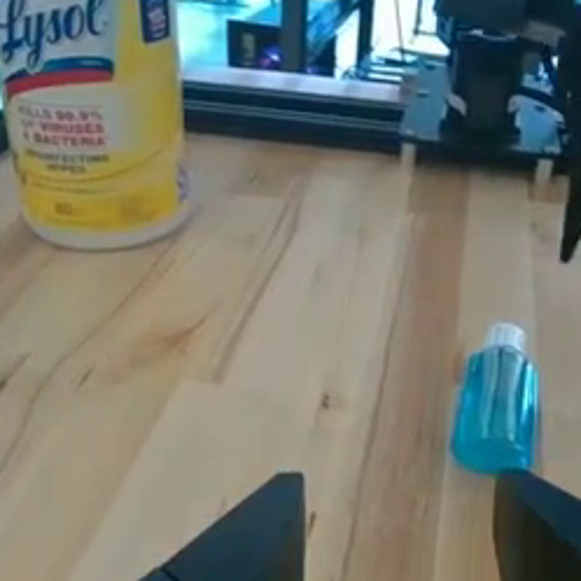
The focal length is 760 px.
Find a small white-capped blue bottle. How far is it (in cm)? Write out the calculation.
Pixel: (498, 397)
Endpoints: (460, 394), (537, 402)
Size in the image = √((537 − 460)² + (402 − 394)²) = 77 px
Actual size ≈ 3.5 cm
Distance from the camera = focal length × actual size ÷ size in the image = 760 × 3.5 ÷ 77 = 34.5 cm
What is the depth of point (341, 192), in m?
0.553
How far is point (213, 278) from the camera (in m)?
0.449
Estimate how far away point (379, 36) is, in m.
2.815
